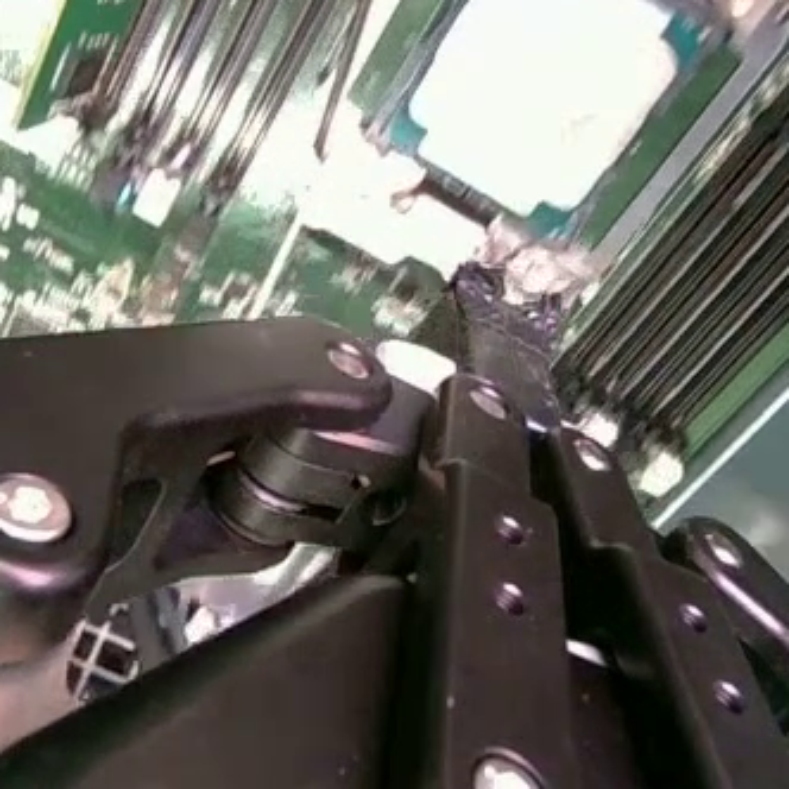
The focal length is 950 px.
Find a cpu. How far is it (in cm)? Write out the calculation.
Location: (566, 70)
Opposite edges: (456, 21), (626, 143)
Apparent span = √((626 − 456)² + (143 − 21)²) = 209 px
True span ≈ 4.3 cm
Distance from the camera = focal length × true span ÷ apparent span = 950 × 4.3 ÷ 209 = 19.5 cm
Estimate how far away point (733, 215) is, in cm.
21.0
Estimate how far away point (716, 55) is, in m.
0.192
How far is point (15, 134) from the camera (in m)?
0.211
